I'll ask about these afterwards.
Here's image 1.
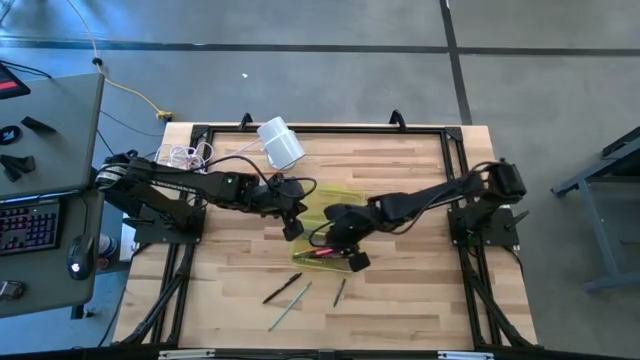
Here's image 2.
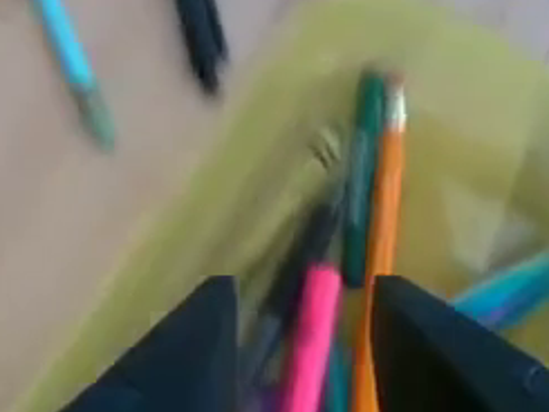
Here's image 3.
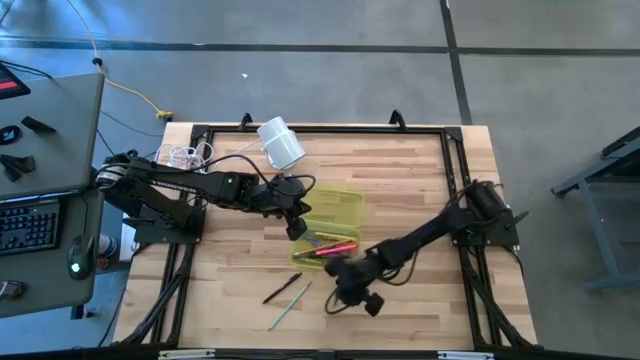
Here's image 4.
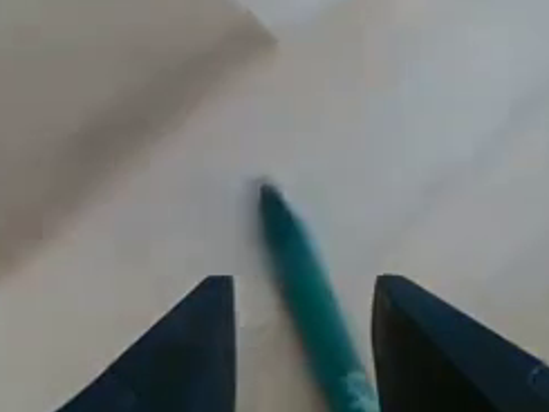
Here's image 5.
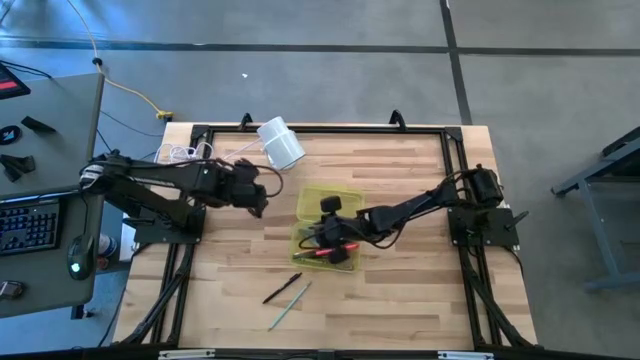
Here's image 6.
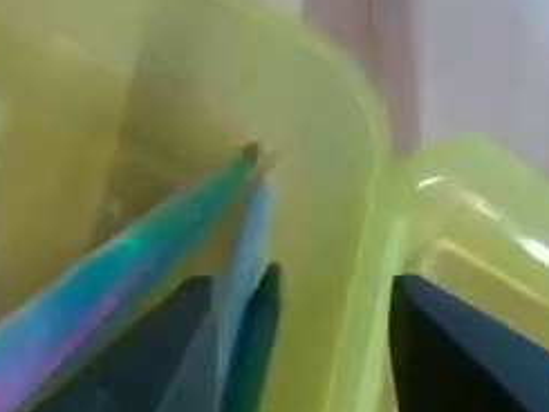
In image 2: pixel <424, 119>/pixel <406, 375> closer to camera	Pixel <406, 375>.
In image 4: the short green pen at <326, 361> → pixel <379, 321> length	3.4 cm.
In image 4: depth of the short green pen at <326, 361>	12.8 cm.
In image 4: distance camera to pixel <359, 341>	13.2 cm.
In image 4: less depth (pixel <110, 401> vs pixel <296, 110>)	Pixel <110, 401>.
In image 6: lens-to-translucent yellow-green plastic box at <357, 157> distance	17.5 cm.
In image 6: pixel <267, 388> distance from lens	16.3 cm.
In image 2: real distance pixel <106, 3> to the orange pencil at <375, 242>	12.5 cm.
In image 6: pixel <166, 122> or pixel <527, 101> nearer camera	Pixel <166, 122>.
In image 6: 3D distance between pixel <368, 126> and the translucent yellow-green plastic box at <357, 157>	0.8 cm.
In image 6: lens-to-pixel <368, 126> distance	17.3 cm.
